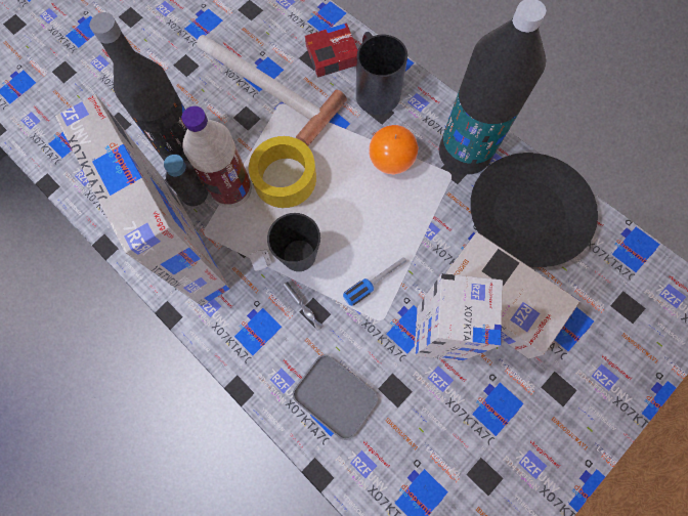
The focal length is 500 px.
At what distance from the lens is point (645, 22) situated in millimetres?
1847

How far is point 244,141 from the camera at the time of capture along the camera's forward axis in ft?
2.83

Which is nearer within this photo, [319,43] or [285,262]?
[285,262]

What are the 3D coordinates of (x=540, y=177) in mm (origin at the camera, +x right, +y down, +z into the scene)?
(314, -129, 832)

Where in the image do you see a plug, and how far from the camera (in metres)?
(260, 259), 0.790 metres

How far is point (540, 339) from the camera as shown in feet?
2.31

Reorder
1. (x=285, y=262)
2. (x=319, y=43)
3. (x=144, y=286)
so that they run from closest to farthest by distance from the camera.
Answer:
1. (x=285, y=262)
2. (x=144, y=286)
3. (x=319, y=43)

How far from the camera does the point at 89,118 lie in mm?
550

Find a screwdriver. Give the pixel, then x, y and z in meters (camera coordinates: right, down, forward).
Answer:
(368, 285), at (0.036, 0.041, 0.764)

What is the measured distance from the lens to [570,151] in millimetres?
1706

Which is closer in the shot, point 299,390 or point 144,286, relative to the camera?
point 299,390

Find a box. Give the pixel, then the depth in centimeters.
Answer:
(139, 203), 52.0 centimeters

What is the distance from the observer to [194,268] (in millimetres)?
639

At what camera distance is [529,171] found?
0.83m

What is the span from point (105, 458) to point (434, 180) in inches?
49.56

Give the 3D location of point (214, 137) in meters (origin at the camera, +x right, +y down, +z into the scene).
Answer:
(-0.173, -0.161, 0.659)

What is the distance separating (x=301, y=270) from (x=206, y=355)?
0.20m

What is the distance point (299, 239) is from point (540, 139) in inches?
48.09

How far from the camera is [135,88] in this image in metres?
0.65

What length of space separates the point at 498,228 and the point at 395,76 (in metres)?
0.29
